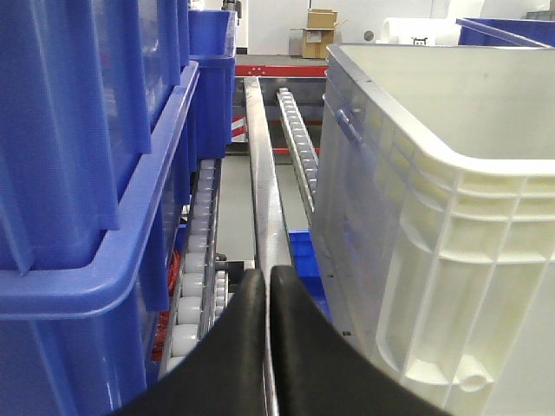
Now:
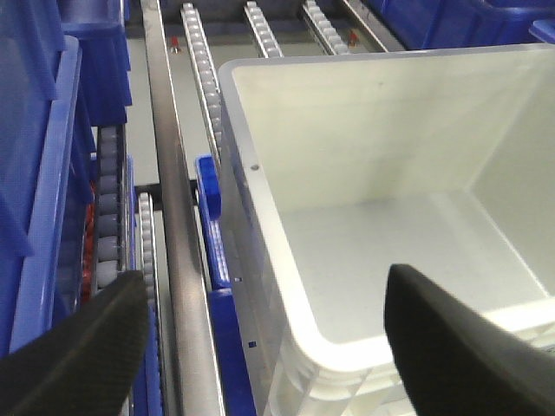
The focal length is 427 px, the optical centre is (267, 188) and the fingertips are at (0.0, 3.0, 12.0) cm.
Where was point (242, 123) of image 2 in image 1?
[352, 65]
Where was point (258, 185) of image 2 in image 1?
[372, 88]
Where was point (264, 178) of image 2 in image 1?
[378, 86]
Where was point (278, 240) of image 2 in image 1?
[398, 110]
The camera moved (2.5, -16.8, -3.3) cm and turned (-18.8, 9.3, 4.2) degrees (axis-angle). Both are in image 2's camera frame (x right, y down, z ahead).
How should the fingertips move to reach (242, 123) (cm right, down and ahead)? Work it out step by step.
In image 1: (352, 65)
Lens distortion: small
With the camera's turn undone = (352, 65) rotated by (18.8, -9.3, -4.2) degrees = (273, -110)
Shift in y = -110 - 123 = -233 px
Pixels from centre = -110 - 188 = -298 px
Depth = (focal length · move down - pixels from centre · move ahead) / shift = (427 · (-16.8) - (-298) · (-3.3)) / (-233) = (-7173.6 - 983.4) / (-233) = -8157 / (-233) = 35.0 cm
Right of the camera = (x - centre x) · depth / focal length = (242 - 267) · 35.0 / 427 = -2.0 cm
Down from the camera = (y - centre y) · depth / focal length = (123 - 188) · 35.0 / 427 = -5.3 cm
Offset = (right, down, depth) - fingertips = (-2.0, -5.3, 35.0) - (0.0, 3.0, 12.0) = (-2.0, -8.3, 23.0) cm
Is that point where the fingertips would close? no
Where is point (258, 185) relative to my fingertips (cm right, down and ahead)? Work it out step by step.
In image 1: (372, 88)
Lens distortion: small
With the camera's turn undone = (372, 88) rotated by (18.8, -9.3, -4.2) degrees = (296, -80)
Shift in y = -80 - 185 = -265 px
Pixels from centre = -80 - 188 = -268 px
Depth = (focal length · move down - pixels from centre · move ahead) / shift = (427 · (-16.8) - (-268) · (-3.3)) / (-265) = (-7173.6 - 884.4) / (-265) = -8058 / (-265) = 30.4 cm
Right of the camera = (x - centre x) · depth / focal length = (258 - 267) · 30.4 / 427 = -0.6 cm
Down from the camera = (y - centre y) · depth / focal length = (185 - 188) · 30.4 / 427 = -0.2 cm
Offset = (right, down, depth) - fingertips = (-0.6, -0.2, 30.4) - (0.0, 3.0, 12.0) = (-0.6, -3.2, 18.4) cm
Is that point where the fingertips would close? no
